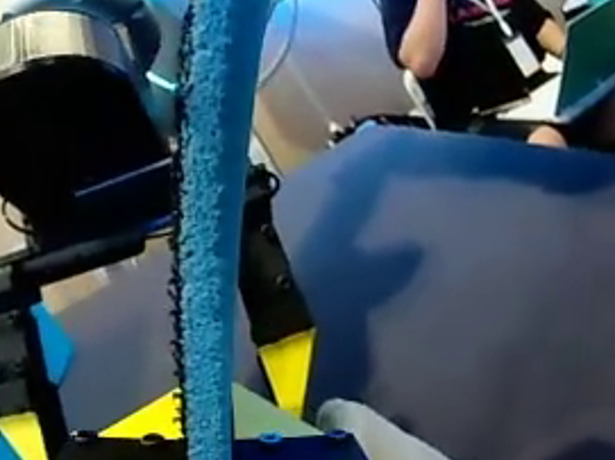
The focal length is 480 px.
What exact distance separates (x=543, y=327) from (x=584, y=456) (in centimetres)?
10.1

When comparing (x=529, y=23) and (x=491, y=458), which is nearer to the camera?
(x=491, y=458)

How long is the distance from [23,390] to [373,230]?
1.382 feet

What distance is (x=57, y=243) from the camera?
0.175 meters

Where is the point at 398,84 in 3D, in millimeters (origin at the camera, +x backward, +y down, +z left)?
(-2032, -627, -416)

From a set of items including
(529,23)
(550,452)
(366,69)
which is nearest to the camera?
(550,452)

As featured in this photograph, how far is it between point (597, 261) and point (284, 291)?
0.240 m

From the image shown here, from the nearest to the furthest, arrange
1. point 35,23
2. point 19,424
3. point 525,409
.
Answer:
1. point 35,23
2. point 19,424
3. point 525,409

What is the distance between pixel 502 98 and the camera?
1.237 metres

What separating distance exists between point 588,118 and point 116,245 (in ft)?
3.641

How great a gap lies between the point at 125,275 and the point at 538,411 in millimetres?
850

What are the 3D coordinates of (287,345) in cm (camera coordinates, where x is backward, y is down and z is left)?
(-15.8, 3.9, 0.6)

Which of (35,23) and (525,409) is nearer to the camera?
(35,23)

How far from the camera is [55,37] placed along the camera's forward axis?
0.117 meters

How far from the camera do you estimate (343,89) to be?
6.786ft

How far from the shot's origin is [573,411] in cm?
20.5

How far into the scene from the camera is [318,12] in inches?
76.55

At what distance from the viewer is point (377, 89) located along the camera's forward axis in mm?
2049

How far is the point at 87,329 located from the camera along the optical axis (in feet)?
2.343

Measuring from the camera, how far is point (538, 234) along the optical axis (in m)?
0.351

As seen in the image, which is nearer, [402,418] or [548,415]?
[548,415]

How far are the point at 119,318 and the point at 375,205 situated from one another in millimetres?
415

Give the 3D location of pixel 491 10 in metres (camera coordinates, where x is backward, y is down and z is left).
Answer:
(-1.242, -0.626, -0.570)
